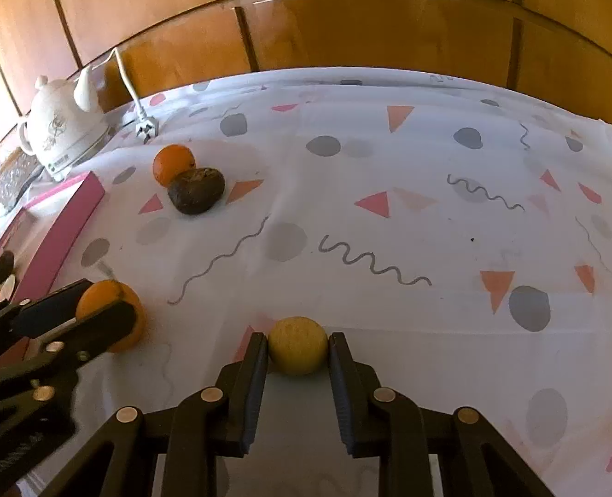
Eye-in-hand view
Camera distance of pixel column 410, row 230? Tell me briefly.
Pixel column 410, row 230 sits 16.7 cm from the camera.
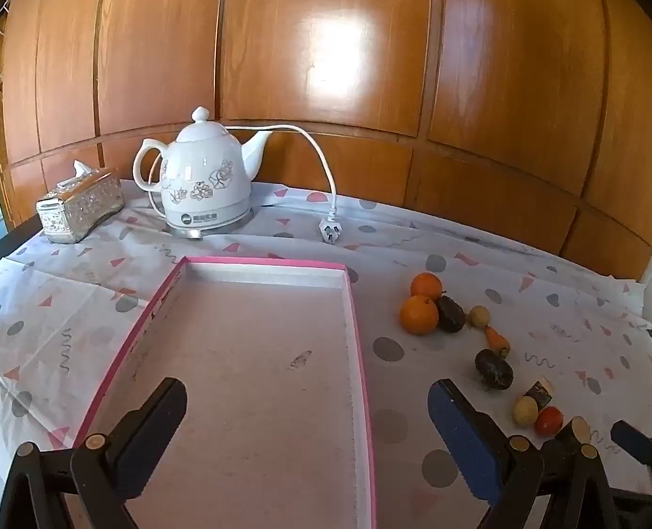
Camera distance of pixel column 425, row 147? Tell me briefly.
Pixel column 425, row 147 sits 47.0 cm from the camera.
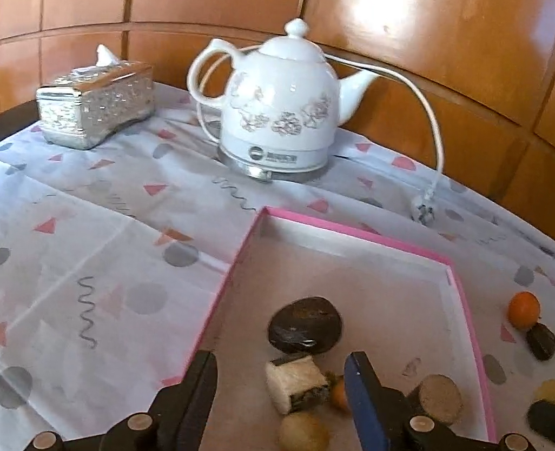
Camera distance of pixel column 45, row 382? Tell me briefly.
Pixel column 45, row 382 sits 15.0 cm from the camera.
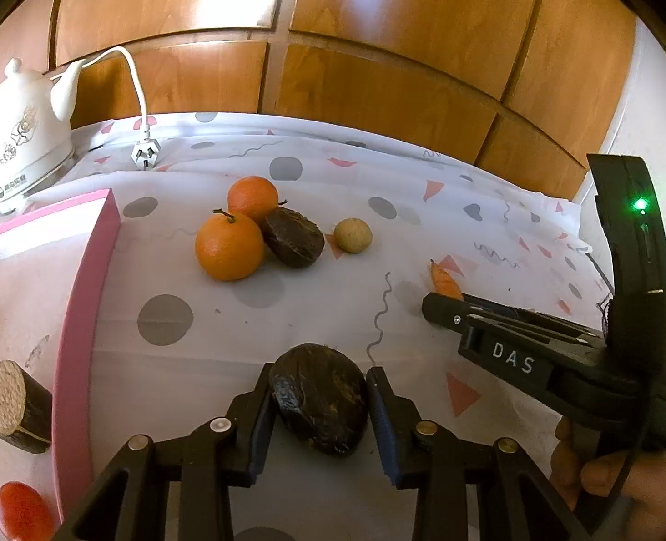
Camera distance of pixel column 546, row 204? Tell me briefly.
Pixel column 546, row 204 sits 44.9 cm from the camera.
